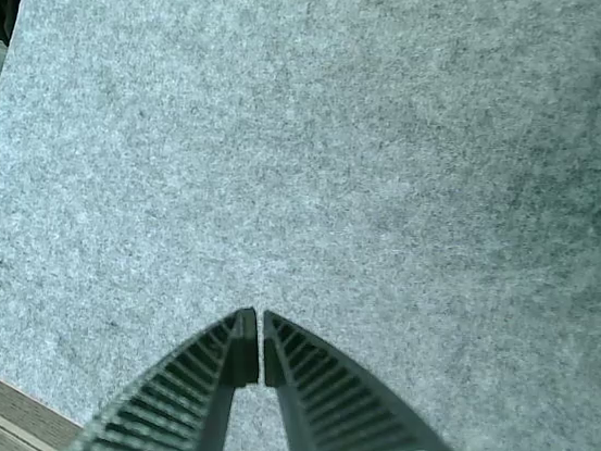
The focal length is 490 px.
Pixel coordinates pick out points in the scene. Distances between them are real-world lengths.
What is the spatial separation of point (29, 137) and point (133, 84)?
0.095 m

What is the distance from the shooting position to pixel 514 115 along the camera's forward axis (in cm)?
27.0

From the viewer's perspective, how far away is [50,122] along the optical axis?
0.359m

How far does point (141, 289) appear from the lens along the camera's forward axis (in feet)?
1.085

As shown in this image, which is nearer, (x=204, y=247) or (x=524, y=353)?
(x=524, y=353)

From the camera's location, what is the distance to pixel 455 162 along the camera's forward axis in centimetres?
27.8

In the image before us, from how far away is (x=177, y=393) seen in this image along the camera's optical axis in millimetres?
99

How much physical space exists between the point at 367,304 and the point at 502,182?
0.328 ft

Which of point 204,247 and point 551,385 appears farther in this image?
point 204,247

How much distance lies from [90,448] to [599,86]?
28.2cm

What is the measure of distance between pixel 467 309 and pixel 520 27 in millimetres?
155

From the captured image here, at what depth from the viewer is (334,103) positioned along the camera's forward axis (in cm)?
29.9

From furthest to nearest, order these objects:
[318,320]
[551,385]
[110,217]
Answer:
[110,217] > [318,320] > [551,385]

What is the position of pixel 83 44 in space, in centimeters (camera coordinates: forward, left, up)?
(35.4, 15.6, 13.0)

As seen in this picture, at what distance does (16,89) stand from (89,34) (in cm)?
7.4

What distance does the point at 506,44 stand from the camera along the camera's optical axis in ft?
0.897

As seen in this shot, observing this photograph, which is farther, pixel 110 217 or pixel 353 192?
pixel 110 217

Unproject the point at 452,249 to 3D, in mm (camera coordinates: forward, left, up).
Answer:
(275, -85, -13)

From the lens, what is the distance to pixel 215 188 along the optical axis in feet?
1.045

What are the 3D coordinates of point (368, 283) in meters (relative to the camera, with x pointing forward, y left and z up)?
(0.288, -0.040, -0.034)

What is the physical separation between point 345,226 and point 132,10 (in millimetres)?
213

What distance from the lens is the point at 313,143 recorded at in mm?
301

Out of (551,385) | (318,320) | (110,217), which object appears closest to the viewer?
(551,385)
